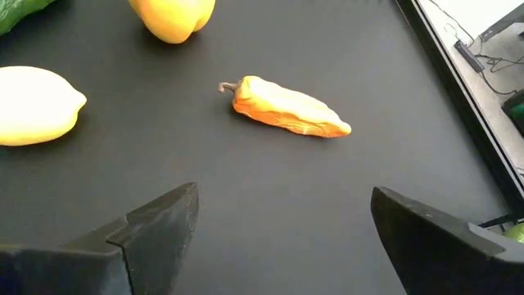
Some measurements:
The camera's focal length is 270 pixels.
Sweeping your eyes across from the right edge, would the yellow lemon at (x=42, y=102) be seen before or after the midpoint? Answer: after
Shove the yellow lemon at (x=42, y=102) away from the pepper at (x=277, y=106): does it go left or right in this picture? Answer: left
